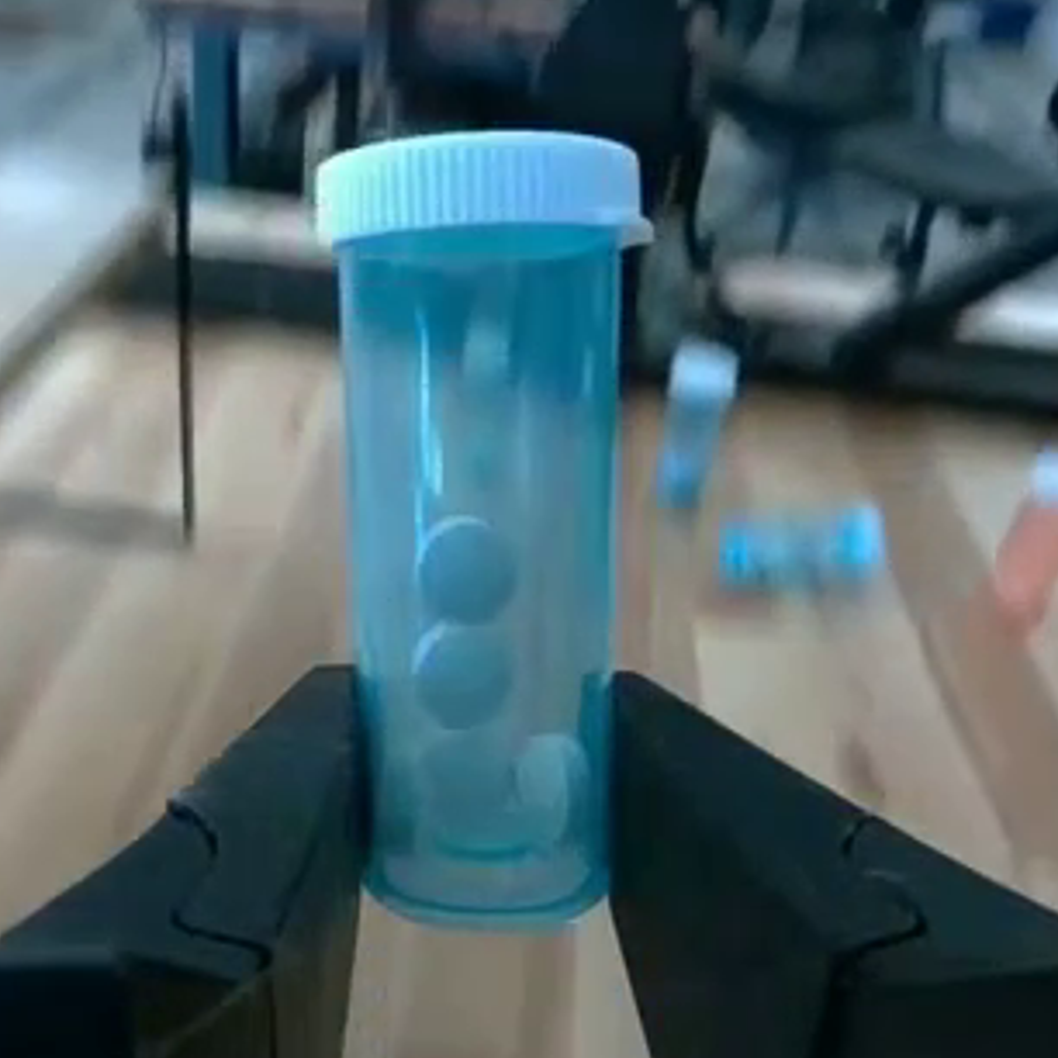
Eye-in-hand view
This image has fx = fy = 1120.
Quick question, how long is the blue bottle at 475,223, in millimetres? approx. 63 millimetres
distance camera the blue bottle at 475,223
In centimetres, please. approx. 9 centimetres
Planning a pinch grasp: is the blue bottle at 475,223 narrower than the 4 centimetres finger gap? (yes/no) yes
